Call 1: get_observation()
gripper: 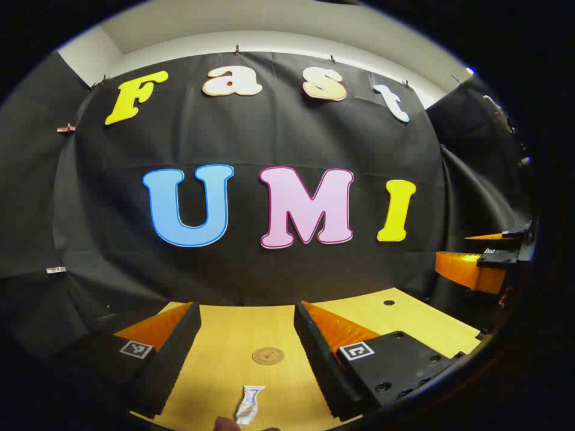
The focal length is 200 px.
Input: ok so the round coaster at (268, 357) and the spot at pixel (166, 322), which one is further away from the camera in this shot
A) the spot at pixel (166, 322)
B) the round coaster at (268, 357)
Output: B
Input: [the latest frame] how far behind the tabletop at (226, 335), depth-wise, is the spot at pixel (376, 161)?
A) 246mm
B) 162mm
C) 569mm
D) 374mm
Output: A
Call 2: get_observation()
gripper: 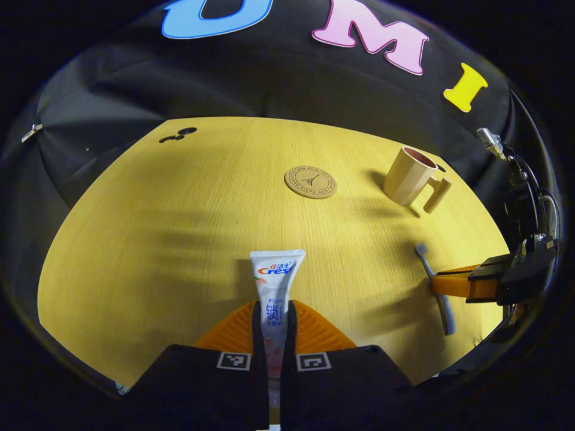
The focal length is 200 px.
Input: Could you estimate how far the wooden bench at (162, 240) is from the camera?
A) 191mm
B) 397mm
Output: A
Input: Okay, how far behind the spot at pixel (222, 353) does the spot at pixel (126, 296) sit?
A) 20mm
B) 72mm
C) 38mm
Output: B
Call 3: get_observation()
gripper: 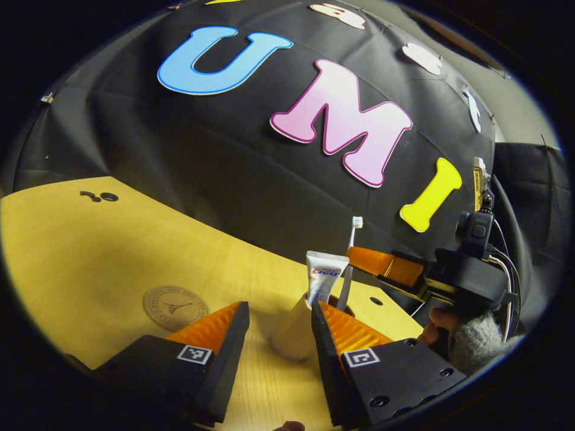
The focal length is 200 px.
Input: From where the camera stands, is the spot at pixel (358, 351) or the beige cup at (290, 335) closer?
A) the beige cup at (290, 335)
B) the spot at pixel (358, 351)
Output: B
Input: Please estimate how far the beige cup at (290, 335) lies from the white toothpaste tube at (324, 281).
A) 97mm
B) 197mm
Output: A
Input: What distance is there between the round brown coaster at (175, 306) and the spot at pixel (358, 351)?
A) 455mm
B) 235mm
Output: B
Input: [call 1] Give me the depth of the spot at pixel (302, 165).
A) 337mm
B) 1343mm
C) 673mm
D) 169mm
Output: C
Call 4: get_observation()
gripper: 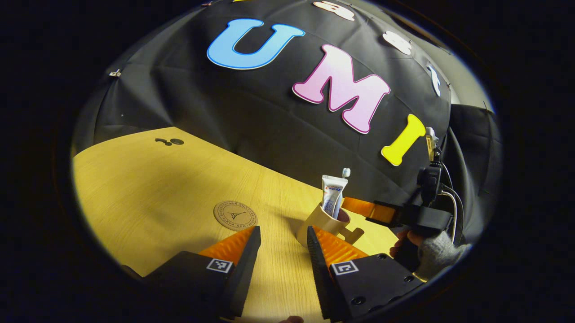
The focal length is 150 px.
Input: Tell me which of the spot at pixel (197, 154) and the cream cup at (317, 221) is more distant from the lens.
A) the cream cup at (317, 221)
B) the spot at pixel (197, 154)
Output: B
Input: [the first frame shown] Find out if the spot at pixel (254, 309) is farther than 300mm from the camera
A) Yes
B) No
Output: A
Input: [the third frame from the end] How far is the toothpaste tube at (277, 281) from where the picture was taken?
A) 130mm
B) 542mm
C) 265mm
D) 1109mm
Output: A
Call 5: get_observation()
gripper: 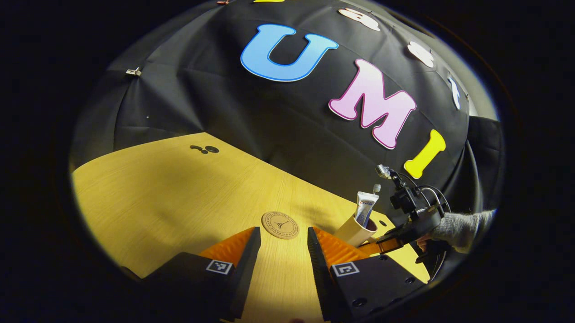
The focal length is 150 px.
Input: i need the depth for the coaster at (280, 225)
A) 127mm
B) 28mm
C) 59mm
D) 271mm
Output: D
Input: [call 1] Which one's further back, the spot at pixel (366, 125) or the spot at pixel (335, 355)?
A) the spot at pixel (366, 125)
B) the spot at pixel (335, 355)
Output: A
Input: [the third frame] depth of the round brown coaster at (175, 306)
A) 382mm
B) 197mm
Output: B
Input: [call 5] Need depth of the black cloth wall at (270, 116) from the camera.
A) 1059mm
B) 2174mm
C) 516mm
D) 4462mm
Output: C
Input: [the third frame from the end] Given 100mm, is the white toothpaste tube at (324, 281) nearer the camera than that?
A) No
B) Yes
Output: A
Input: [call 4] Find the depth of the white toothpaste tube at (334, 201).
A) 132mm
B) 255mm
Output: B
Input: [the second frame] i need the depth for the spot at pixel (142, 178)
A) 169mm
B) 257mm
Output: B
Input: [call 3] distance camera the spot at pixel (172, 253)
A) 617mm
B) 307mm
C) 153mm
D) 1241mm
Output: B
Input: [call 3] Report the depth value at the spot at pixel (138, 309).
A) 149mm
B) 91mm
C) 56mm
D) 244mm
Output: A
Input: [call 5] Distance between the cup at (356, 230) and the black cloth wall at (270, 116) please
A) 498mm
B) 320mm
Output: A
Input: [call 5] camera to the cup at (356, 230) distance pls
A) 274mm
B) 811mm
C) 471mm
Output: A
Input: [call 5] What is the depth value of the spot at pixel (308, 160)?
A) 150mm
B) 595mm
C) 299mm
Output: B
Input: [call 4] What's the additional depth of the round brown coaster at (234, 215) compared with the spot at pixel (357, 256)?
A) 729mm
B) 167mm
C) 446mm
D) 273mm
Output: B
